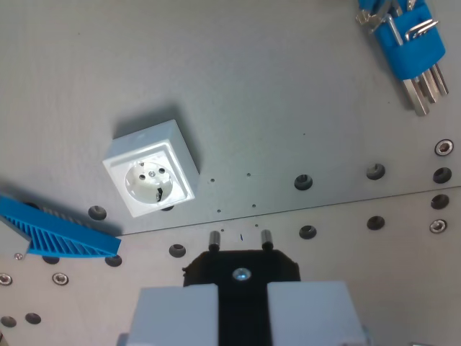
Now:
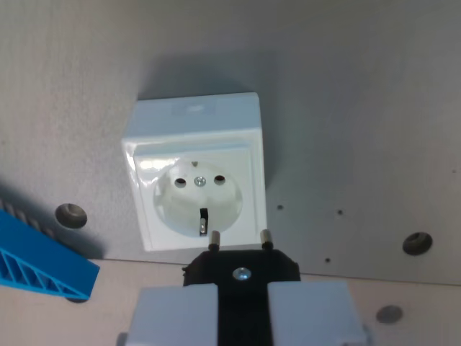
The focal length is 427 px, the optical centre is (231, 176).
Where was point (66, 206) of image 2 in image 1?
[94, 208]
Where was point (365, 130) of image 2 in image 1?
[241, 124]
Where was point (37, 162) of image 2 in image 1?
[70, 186]
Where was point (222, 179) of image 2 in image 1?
[163, 169]
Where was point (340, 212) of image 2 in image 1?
[248, 174]
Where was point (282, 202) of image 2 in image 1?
[212, 176]
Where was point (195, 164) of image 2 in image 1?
[142, 164]
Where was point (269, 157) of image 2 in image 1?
[194, 152]
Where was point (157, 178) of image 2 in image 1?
[125, 176]
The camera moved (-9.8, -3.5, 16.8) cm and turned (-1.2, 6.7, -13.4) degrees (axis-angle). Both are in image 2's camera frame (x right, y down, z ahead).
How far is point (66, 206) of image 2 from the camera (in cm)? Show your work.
In image 1: (94, 208)
Lens distortion: small
Corrected for the turn = (94, 208) rotated by (1.2, -6.7, 13.4) degrees = (34, 160)
Parallax in y = 160 − 206 = -46 px
Pixels from centre = 160 − 176 = -16 px
Depth = (focal length × move down − pixels from centre × move ahead) / parallax = (427 × (-3.5) − (-16) × 16.8) / (-46) = (-1494.5 − (-268.8)) / (-46) = -1225.7 / (-46) = 26.6 cm
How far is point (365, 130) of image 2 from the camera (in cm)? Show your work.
In image 1: (241, 124)
Lens distortion: small
Corrected for the turn = (241, 124) rotated by (1.2, -6.7, 13.4) degrees = (204, 113)
Parallax in x = 204 − 365 = -161 px
Pixels from centre = 204 − 231 = -27 px
Depth = (focal length × move right − pixels from centre × move ahead) / parallax = (427 × (-9.8) − (-27) × 16.8) / (-161) = (-4184.6 − (-453.6)) / (-161) = -3731 / (-161) = 23.2 cm
